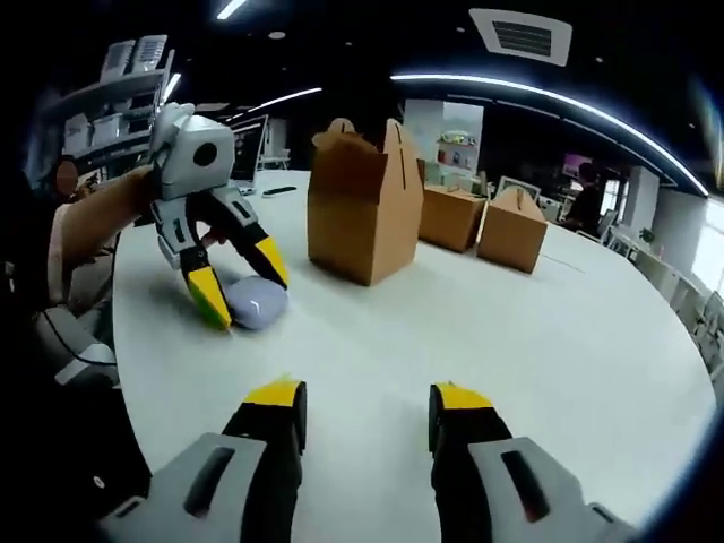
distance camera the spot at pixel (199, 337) It's about 152 mm away.
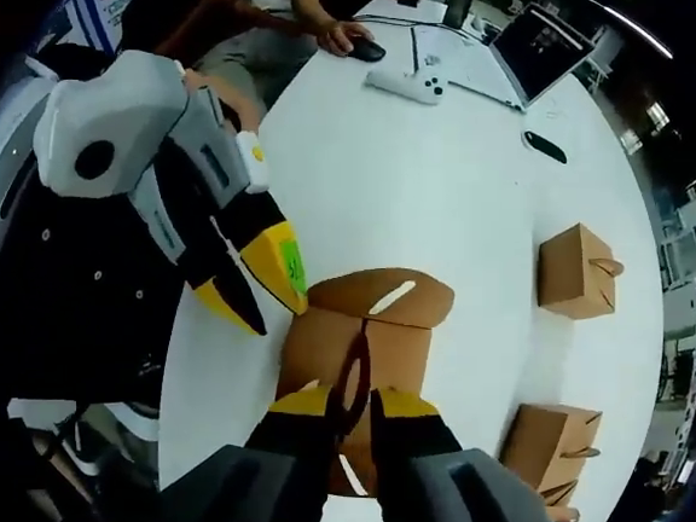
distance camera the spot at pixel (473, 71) It's about 411 mm away.
